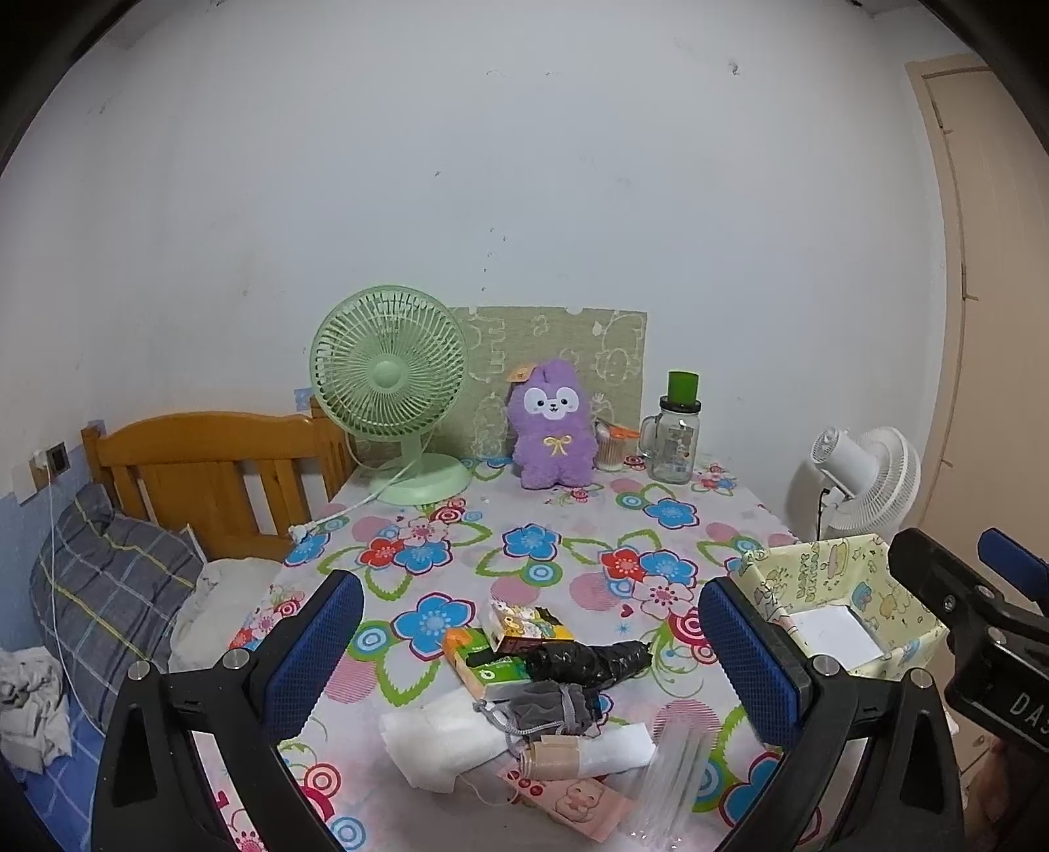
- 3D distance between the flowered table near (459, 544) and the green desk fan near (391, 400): 20.9 centimeters.
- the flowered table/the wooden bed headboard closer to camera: The flowered table.
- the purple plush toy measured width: 14.4 centimeters.
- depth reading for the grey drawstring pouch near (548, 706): 25.6 centimeters.
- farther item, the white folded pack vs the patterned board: The patterned board.
